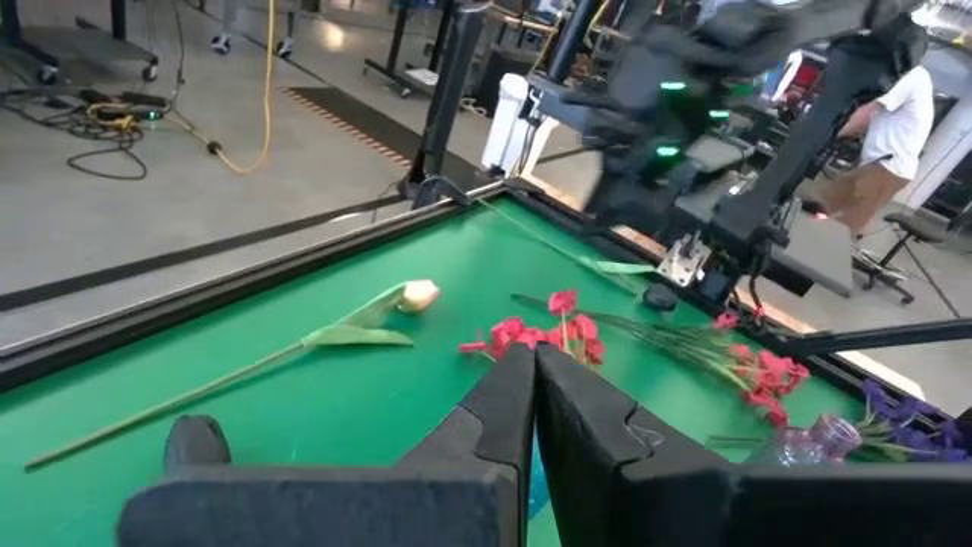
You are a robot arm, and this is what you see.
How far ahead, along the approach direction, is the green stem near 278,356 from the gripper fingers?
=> 25.7 cm
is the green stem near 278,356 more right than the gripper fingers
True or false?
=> false
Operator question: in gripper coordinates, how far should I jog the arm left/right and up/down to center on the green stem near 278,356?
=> 18.4 cm to the left, then 14.1 cm down
